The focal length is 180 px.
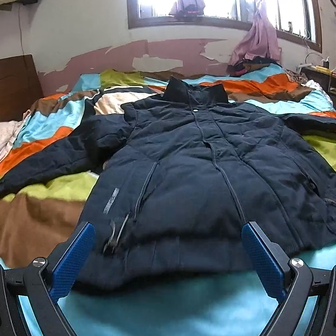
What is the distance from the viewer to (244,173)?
25.1 cm

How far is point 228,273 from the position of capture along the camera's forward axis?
0.148m

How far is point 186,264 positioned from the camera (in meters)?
0.129

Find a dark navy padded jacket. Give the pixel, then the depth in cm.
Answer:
(204, 174), 24.1 cm

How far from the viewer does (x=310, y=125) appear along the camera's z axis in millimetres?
381

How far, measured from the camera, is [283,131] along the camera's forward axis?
1.327 ft

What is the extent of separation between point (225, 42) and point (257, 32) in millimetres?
279

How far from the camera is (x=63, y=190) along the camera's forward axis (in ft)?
1.016

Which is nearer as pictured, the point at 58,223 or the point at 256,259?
the point at 256,259

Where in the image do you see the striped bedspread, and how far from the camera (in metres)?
(172, 320), 0.114 metres

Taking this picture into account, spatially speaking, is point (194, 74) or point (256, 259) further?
point (194, 74)

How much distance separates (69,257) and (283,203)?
0.215 metres

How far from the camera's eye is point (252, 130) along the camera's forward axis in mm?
439

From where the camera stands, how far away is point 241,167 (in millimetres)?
273

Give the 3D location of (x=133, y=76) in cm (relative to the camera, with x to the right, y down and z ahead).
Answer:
(-21.2, -56.7, 101.4)

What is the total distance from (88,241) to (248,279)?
0.486 feet

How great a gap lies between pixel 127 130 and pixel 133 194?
28.7cm

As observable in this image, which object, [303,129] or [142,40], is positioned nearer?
[303,129]

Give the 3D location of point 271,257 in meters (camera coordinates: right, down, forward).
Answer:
(0.052, 0.044, 0.072)
